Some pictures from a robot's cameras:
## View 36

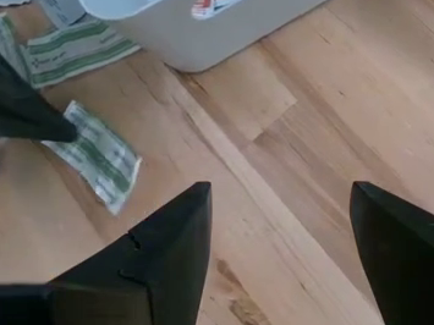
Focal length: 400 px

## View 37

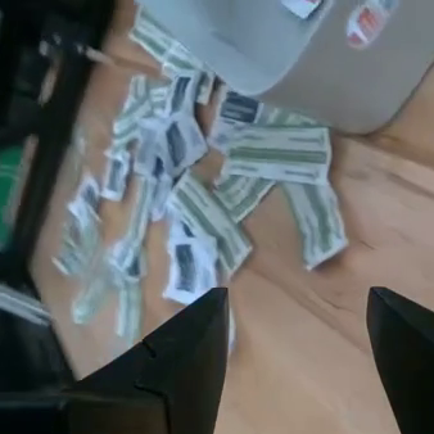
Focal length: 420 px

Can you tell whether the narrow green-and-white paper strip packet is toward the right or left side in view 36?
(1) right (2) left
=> 2
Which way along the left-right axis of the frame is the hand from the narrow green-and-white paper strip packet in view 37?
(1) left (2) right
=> 1
